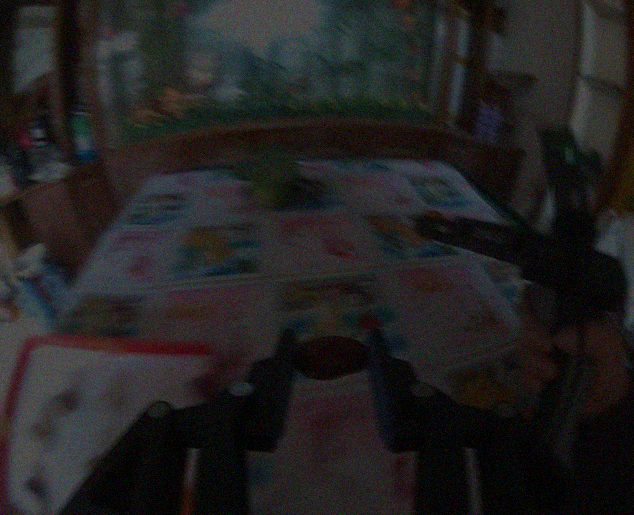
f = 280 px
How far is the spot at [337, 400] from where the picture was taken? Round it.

The spot at [337, 400] has a depth from the camera of 8 in.

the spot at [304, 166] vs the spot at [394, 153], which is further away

Seen from the camera, of the spot at [304, 166] and the spot at [394, 153] the further one is the spot at [394, 153].

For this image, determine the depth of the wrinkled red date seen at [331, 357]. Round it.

In camera coordinates, the wrinkled red date seen at [331, 357] has a depth of 4 in.

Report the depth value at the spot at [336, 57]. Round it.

The camera is separated from the spot at [336, 57] by 43 in.

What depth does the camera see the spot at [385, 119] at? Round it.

In camera coordinates, the spot at [385, 119] has a depth of 50 in.

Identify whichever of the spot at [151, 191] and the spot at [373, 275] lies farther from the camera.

Of the spot at [151, 191] and the spot at [373, 275], the one farther from the camera is the spot at [151, 191].

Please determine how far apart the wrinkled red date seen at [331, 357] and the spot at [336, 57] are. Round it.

The actual distance between the wrinkled red date seen at [331, 357] and the spot at [336, 57] is close to 55 in.

